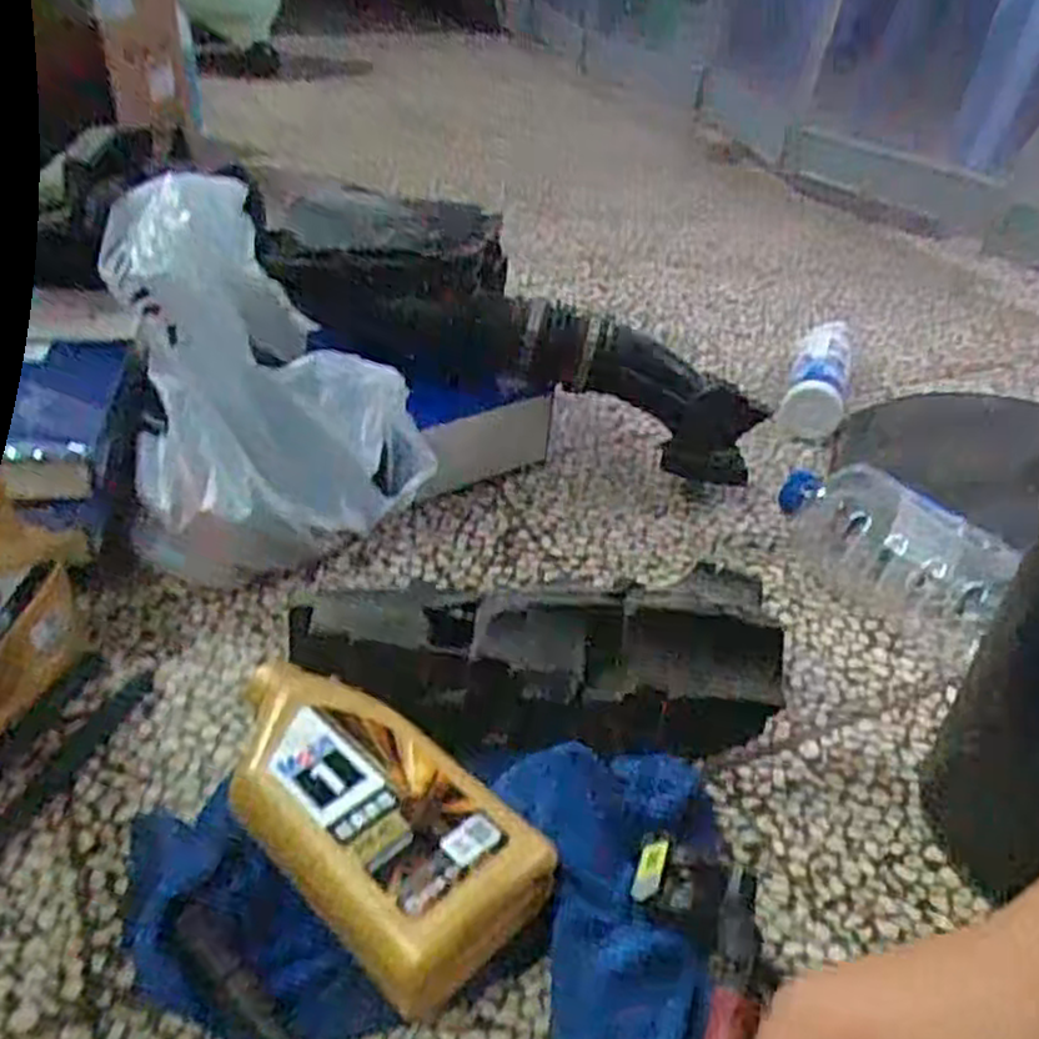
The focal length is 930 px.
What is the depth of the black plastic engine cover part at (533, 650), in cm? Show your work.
Edge pixels: (293, 663), (783, 631)
Physical size: about 33.4 cm
Size in pixels = sqrt((783 - 293)^2 + (663 - 631)^2) = 491 px
Distance = focal length * physical size / size in pixels = 930 * 33.4 / 491 = 63.3 cm
